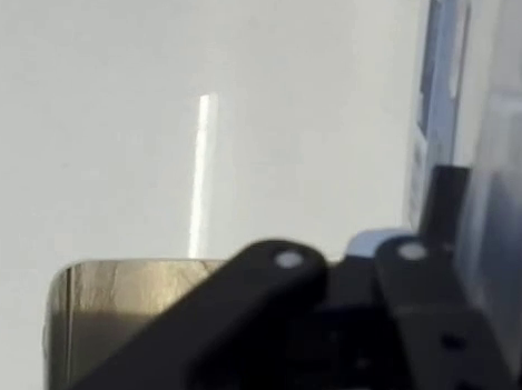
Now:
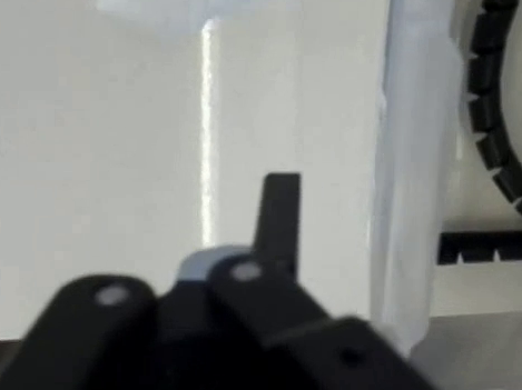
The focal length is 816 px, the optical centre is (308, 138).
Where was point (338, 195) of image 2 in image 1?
out of view
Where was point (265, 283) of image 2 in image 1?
on the gripper
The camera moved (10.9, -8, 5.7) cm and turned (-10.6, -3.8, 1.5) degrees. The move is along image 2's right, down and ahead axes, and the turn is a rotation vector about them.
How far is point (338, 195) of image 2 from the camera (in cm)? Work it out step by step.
Same point in image 1: out of view, so can't triangulate
Depth ≈ 27.1 cm
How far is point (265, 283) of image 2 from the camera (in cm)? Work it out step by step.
Same point in image 1: it moves with the camera, so can't triangulate
Depth ≈ 12.0 cm
